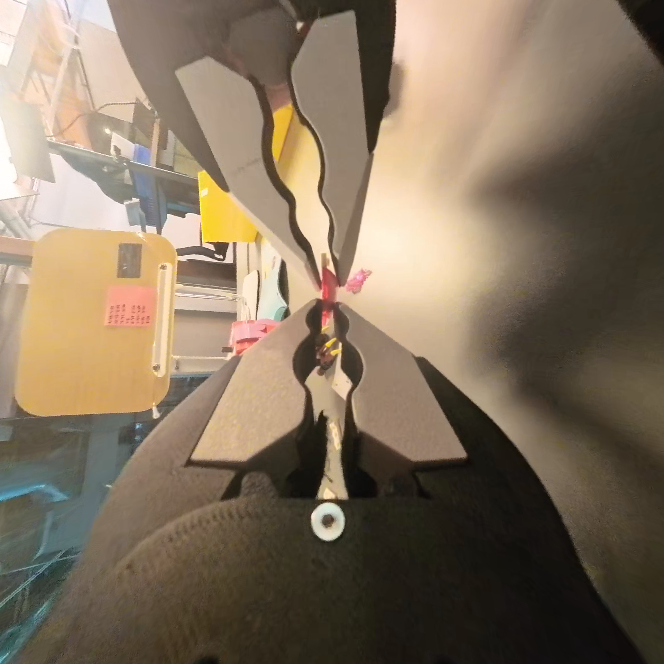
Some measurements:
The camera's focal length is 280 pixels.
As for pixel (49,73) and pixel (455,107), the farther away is pixel (49,73).
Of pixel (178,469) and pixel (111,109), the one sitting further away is pixel (111,109).
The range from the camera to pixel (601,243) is 0.09 m.
